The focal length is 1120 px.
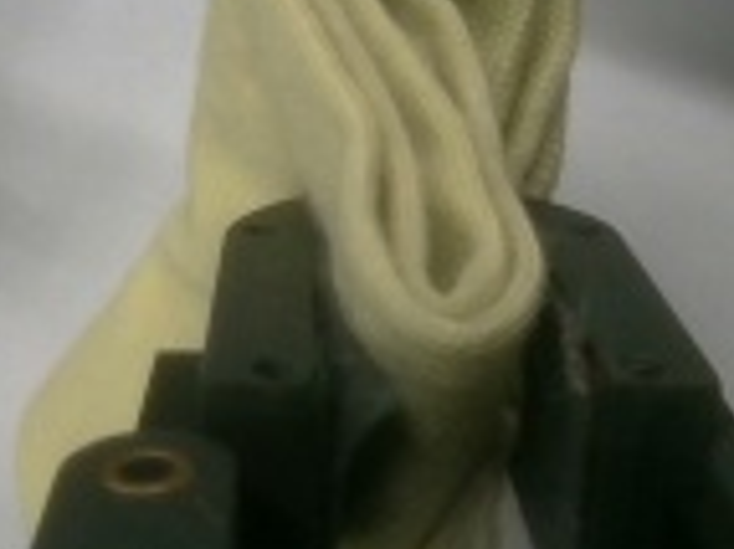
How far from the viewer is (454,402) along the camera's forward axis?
8.2 centimetres

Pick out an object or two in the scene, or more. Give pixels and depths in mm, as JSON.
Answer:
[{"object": "cloth", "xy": [408, 38], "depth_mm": 91}]

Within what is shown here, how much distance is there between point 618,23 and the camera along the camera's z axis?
168mm

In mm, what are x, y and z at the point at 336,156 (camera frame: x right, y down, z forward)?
(-2, -9, 84)

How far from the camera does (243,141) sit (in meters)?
0.095

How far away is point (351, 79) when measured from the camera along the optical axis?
84 millimetres

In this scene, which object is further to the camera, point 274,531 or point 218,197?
point 218,197

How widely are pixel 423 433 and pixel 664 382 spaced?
19 mm

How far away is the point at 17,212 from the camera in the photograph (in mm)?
211

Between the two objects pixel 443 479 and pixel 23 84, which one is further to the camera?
pixel 23 84

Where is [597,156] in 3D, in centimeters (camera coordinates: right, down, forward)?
(3.4, -1.7, 16.4)

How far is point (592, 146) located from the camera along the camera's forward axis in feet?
0.541

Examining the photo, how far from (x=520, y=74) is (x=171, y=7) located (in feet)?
0.416

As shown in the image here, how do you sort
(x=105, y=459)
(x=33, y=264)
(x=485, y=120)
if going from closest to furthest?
(x=105, y=459)
(x=485, y=120)
(x=33, y=264)

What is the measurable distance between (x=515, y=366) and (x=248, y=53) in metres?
0.033

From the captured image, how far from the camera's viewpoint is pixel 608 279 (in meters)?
0.086

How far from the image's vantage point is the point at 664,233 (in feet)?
0.516
